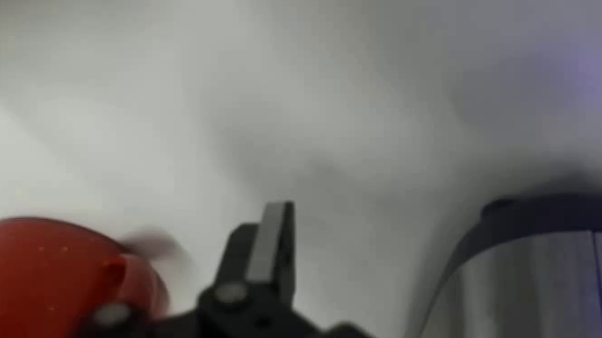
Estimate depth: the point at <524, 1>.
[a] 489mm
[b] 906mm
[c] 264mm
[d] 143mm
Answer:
d
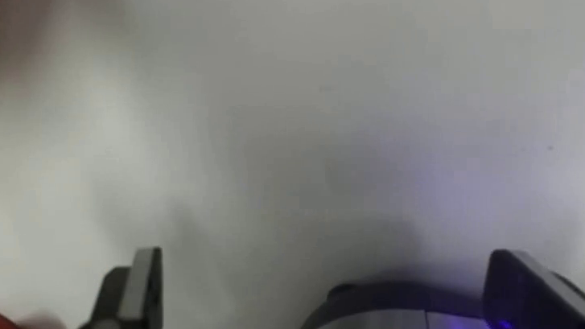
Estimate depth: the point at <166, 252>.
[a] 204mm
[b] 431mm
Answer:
a
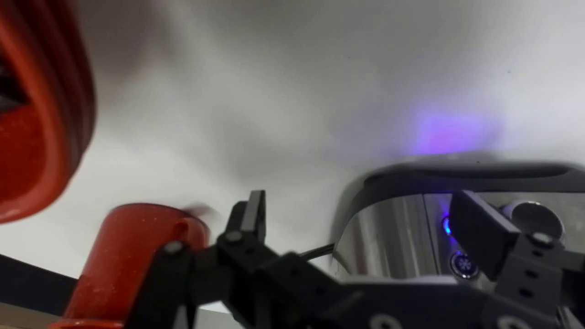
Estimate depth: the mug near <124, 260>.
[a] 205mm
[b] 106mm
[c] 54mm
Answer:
a
